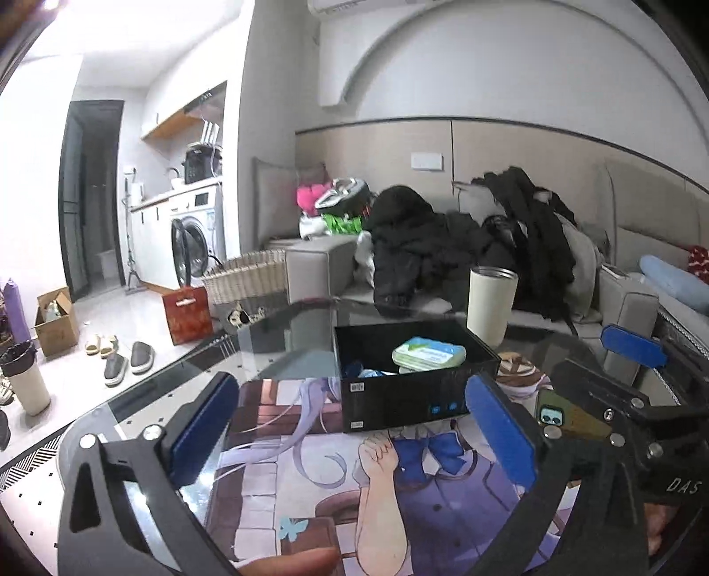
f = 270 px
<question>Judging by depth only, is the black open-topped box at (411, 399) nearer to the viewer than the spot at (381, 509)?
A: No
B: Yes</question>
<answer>A: No</answer>
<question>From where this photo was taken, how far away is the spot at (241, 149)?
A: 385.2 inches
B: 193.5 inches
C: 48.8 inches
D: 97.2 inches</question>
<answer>C: 48.8 inches</answer>
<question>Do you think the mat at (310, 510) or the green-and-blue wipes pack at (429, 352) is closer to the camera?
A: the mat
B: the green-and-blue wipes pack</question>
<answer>A: the mat</answer>
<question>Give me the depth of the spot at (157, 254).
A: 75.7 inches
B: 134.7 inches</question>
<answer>A: 75.7 inches</answer>
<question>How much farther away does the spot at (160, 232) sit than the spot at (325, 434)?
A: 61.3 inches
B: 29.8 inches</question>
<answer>A: 61.3 inches</answer>
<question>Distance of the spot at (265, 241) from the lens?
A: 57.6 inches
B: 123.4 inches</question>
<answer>A: 57.6 inches</answer>
